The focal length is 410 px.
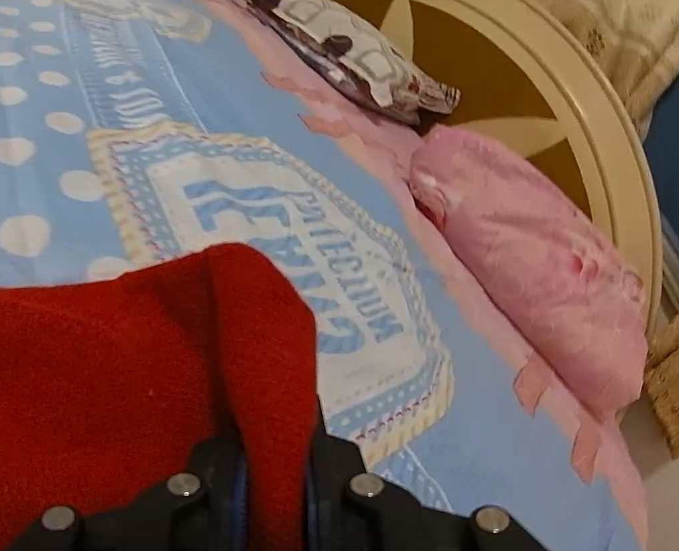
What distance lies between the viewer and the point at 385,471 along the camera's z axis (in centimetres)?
23.5

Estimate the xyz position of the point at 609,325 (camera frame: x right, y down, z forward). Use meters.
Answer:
(0.436, 0.069, 0.550)

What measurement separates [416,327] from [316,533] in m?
0.32

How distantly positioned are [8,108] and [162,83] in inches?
7.18

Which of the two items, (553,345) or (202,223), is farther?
(553,345)

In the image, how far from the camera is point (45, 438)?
97 millimetres

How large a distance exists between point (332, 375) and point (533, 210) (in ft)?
1.56

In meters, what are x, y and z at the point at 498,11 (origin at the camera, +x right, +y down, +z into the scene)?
(0.466, -0.724, 0.902)

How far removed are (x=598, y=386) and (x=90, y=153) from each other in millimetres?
687

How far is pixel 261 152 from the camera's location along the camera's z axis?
0.40 m

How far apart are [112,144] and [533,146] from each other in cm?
96.1

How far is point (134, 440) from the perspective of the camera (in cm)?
11.2

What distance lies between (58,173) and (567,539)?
0.51 m

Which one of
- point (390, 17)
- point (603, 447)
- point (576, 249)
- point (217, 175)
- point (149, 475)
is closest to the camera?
point (149, 475)

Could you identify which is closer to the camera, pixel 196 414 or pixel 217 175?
pixel 196 414

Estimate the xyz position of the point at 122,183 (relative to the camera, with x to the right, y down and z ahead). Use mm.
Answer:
(-141, -63, 240)

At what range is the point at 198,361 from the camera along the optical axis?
0.419ft

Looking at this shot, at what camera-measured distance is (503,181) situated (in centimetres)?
59.1

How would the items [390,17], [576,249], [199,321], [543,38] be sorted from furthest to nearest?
[390,17] → [543,38] → [576,249] → [199,321]

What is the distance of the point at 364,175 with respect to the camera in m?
0.54

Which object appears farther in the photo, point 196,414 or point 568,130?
point 568,130

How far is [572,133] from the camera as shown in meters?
0.85

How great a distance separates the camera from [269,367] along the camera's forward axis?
0.10 metres
